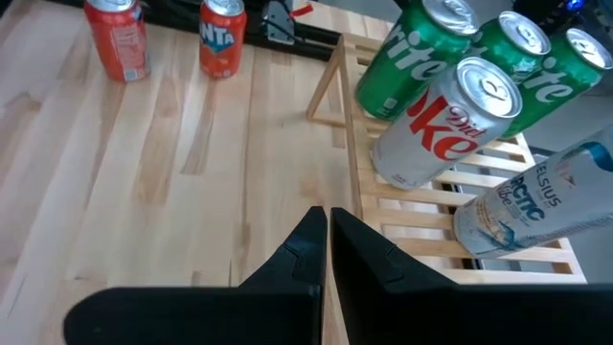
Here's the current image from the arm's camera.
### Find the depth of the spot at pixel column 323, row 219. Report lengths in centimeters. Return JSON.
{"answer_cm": 9.3}

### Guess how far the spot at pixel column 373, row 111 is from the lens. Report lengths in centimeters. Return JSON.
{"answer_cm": 33.1}

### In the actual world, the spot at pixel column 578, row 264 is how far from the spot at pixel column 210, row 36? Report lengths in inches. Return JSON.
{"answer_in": 21.0}

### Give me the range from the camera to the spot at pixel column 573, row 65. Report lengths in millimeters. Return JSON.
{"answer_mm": 295}

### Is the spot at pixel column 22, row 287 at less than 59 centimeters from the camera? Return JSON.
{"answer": true}

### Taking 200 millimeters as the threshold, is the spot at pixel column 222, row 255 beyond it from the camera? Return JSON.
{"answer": true}

